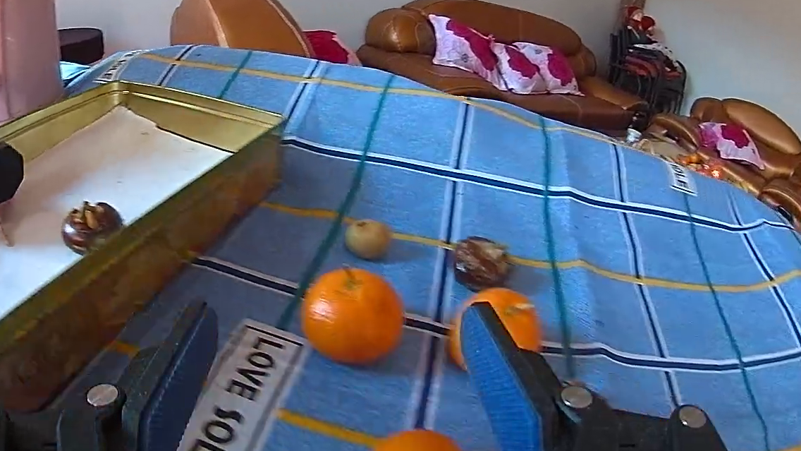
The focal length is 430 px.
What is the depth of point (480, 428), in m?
0.166
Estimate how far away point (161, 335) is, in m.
0.193
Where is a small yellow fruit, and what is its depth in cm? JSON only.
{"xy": [369, 238], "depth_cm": 26.4}
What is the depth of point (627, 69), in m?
3.076
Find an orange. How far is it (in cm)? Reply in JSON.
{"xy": [353, 316], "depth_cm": 18.5}
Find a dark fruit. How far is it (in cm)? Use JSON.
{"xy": [484, 261], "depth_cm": 24.3}
